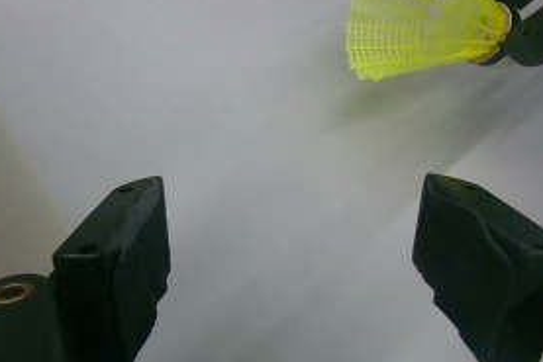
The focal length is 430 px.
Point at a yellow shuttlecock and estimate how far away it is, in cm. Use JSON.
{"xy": [416, 28], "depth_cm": 18.7}
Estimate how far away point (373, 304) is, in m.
0.17
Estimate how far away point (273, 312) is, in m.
0.17
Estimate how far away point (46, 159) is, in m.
0.19
